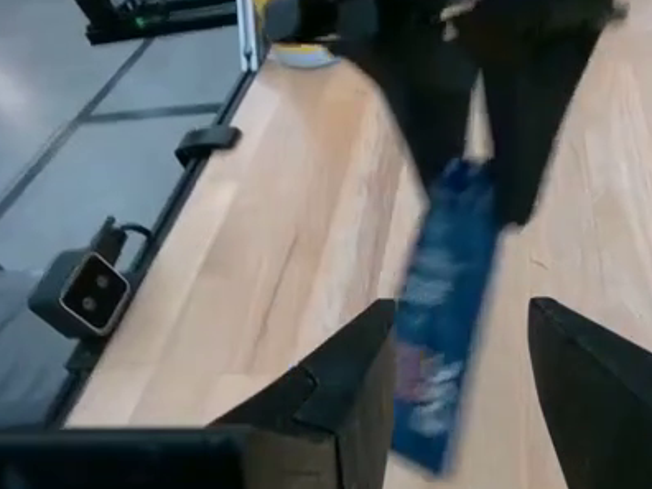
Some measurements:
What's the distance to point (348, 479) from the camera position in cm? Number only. 6.3
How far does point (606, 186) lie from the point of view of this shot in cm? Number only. 34.1
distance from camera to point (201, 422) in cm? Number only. 32.7
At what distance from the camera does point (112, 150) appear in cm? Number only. 215.8
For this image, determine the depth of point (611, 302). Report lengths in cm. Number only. 28.7
